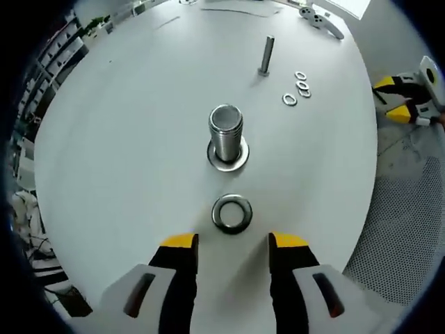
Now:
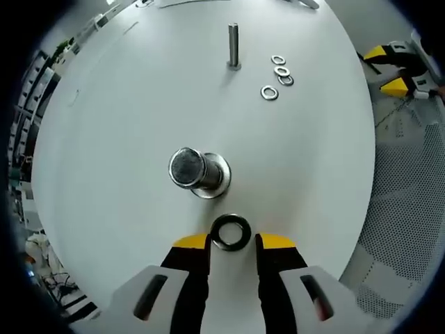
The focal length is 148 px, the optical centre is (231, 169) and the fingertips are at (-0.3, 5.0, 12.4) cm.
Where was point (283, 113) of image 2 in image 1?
[299, 118]
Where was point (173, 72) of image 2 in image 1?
[208, 66]
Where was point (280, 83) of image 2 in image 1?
[300, 94]
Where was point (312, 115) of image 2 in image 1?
[324, 125]
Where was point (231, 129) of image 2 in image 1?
[253, 121]
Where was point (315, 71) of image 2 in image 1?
[331, 91]
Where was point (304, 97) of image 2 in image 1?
[318, 110]
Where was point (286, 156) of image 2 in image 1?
[297, 154]
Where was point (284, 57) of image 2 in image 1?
[305, 74]
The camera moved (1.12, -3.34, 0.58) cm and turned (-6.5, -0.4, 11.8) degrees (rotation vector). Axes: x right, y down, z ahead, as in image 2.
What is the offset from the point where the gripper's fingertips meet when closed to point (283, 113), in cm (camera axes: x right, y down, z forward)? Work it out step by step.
Same point in image 1: (299, 118)
Lens distortion: too large to triangulate
Estimated depth ≈ 13.6 cm
Right of the camera ≈ 5.3 cm
Down from the camera ≈ -5.8 cm
From the fingertips = (right, down, depth) - fingertips = (5.3, -5.8, 13.6) - (-0.3, 5.0, 12.4) = (5.6, -10.8, 1.2) cm
Would the fingertips close on that exact spot? no
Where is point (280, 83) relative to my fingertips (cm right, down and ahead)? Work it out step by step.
Same point in image 1: (300, 94)
Lens distortion: too large to triangulate
Estimated depth ≈ 14.0 cm
Right of the camera ≈ 5.6 cm
Down from the camera ≈ -9.8 cm
From the fingertips = (right, down, depth) - fingertips = (5.6, -9.8, 14.0) - (-0.3, 5.0, 12.4) = (5.9, -14.8, 1.6) cm
Would the fingertips close on that exact spot? no
